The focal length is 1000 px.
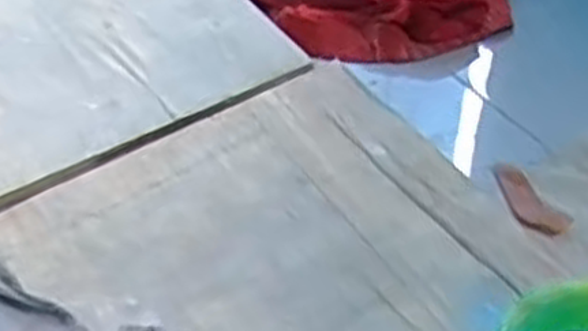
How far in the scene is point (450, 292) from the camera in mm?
768

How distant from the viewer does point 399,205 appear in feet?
2.701

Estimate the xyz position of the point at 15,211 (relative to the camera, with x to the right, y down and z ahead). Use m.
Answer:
(-0.226, 0.038, 0.815)

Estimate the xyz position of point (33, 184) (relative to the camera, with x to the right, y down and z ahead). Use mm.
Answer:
(-215, 16, 827)

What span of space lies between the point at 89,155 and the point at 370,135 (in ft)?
0.799

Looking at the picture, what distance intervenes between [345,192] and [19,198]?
0.269m

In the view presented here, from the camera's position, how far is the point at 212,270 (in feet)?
2.563

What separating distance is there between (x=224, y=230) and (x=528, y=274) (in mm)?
242

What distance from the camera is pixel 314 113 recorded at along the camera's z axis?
0.899 m

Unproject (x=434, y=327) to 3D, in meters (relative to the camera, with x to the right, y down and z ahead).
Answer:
(0.105, 0.121, 0.748)

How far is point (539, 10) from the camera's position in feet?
3.743

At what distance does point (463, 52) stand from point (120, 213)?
470 millimetres

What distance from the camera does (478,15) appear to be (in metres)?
1.102

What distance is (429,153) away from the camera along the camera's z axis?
852 millimetres

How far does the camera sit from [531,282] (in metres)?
0.766

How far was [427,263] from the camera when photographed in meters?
0.785

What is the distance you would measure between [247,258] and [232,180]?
0.081 m
